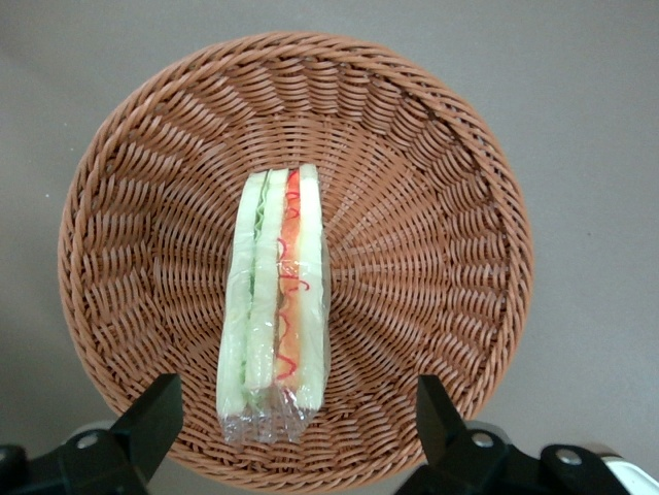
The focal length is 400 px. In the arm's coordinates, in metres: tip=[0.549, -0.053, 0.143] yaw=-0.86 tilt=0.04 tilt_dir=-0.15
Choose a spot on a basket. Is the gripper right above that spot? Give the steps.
Basket: at (443, 186)
Going straight down, the gripper lands at: (305, 355)
Gap right in the image: about 0.093 m
Gap up in the image: about 0.081 m
Image right, in the arm's axes = (cos(yaw), sin(yaw)) = (cos(-0.86), sin(-0.86)) = (0.652, -0.758)
Image up, in the arm's axes = (-sin(yaw), cos(yaw)) = (0.758, 0.652)
Move = gap right * image right + gap up * image up = 0.093 * (0.652, -0.758) + 0.081 * (0.758, 0.652) = (0.122, -0.018) m
Target = tip + move = (0.549, -0.053) + (0.122, -0.018) = (0.671, -0.071) m
Length of the move = sqrt(0.122^2 + (-0.018)^2) = 0.123 m
Lined up (within 0.02 m)? 0.123 >= 0.02, so no
